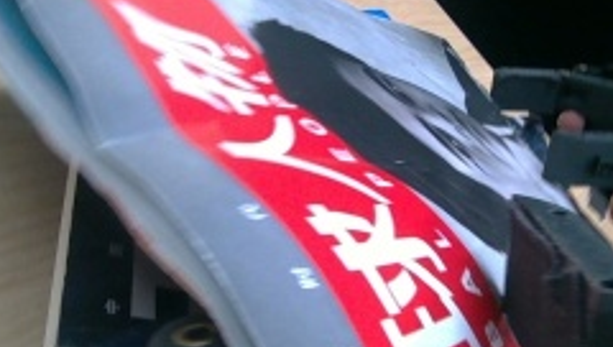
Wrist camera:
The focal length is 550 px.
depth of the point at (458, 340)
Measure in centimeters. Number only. 8.8
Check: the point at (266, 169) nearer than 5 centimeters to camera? no
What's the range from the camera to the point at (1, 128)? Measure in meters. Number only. 0.183
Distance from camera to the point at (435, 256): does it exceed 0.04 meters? yes
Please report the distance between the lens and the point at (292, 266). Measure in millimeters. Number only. 80
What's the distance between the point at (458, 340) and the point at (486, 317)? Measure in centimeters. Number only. 1.5
